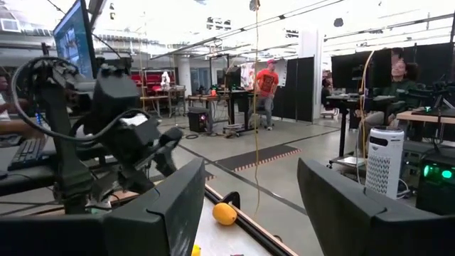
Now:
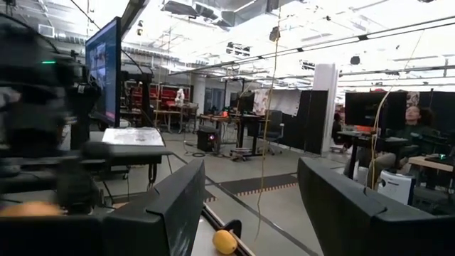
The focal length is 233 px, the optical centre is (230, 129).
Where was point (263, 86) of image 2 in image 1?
[248, 60]
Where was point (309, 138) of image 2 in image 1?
[299, 107]
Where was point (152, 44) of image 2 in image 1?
[128, 28]
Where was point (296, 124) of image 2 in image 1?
[285, 94]
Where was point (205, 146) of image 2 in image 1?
[198, 127]
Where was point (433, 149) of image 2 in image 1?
[419, 103]
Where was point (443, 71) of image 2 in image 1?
[426, 24]
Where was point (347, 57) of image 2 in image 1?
[330, 20]
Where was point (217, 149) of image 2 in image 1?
[209, 129]
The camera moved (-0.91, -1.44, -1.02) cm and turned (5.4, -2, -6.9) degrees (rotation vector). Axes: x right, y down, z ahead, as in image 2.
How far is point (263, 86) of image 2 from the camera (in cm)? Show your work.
Match in image 1: (248, 60)
Lens distortion: small
Without the rotation = (248, 60) rotated by (-5.4, 2, 6.9) degrees = (262, 86)
Shift in x = 262 − 263 = -1 px, too small to triangulate
Depth ≈ 557.6 cm
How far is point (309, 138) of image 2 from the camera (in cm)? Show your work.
Match in image 1: (299, 107)
Lens distortion: small
Without the rotation = (299, 107) rotated by (-5.4, 2, 6.9) degrees = (309, 138)
Shift in x = 309 − 309 = 0 px, too small to triangulate
Depth ≈ 523.1 cm
